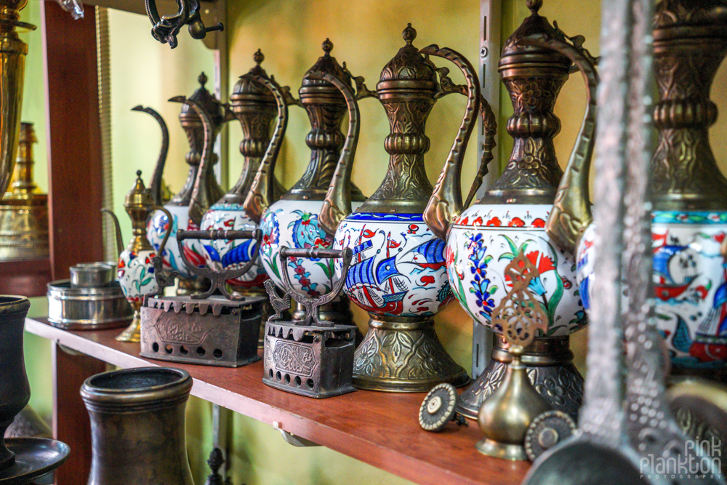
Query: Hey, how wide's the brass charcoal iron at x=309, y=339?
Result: 97 millimeters.
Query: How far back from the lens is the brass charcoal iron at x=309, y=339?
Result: 1146 millimeters.
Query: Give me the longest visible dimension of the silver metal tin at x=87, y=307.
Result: 125 millimeters.
